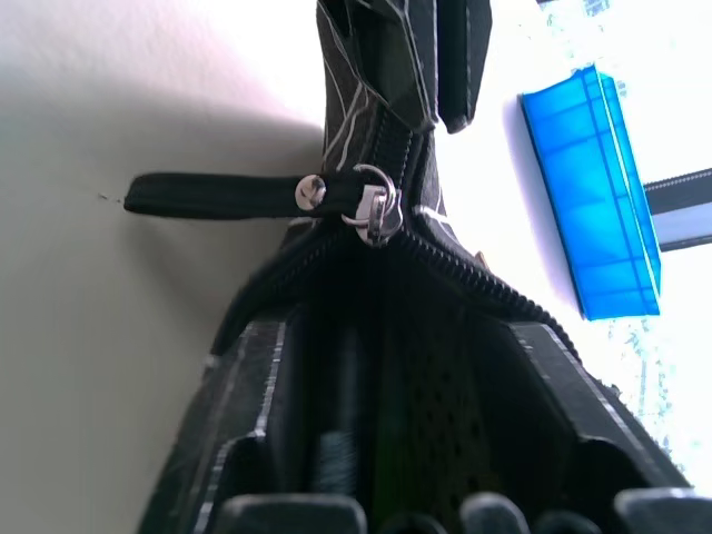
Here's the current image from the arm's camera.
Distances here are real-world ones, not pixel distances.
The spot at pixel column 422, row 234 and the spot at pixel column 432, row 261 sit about 0.7 centimetres from each other.
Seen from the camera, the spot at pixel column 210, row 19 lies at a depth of 14.9 centimetres.
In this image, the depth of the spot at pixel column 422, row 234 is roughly 8.2 centimetres.
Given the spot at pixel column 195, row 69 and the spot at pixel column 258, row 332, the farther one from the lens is the spot at pixel column 195, row 69.
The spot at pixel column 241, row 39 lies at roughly 15.8 centimetres from the camera.
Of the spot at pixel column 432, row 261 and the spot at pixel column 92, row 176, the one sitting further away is the spot at pixel column 92, row 176.
